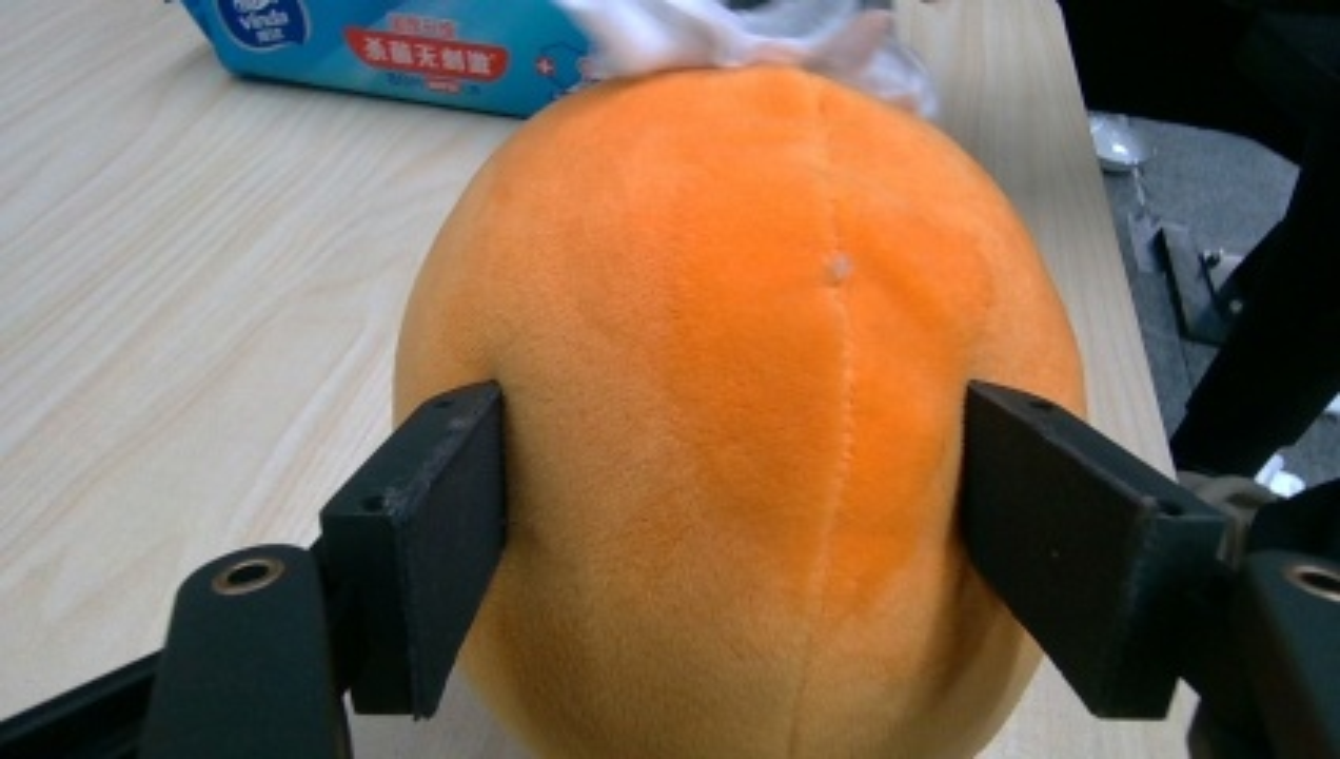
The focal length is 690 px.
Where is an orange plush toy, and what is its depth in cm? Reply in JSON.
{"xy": [731, 276], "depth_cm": 8.1}
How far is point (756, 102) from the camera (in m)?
0.09
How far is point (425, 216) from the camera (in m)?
0.23
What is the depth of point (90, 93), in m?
0.27
